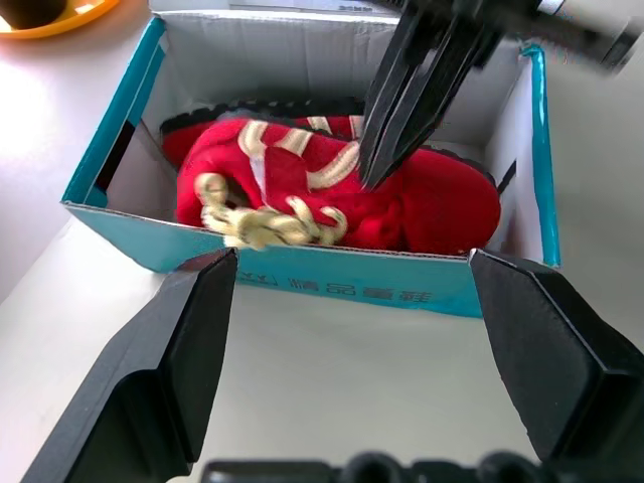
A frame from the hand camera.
Question: what is distance of the point at <376, 298> to the camera
Use mm. Leave out the unit.
Answer: 211

Question: Does the camera see the point at <244, 131> from a shorter distance than the point at <430, 262>? Return a boolean.
Answer: False

Question: Who's closer to the camera, the point at <20, 77> or the point at <328, 206>?
Answer: point at <328, 206>

Question: is the point at <44, 84> closer than 760 mm to the camera
Return a boolean.
Answer: True

Question: What's the distance to the point at <523, 247> from the camera position in mm? Leave out the unit.
Answer: 180

Question: Measure the point at <376, 298> to the point at <430, 262>, straight line. Use mm. Leave out the unit.
Answer: 57

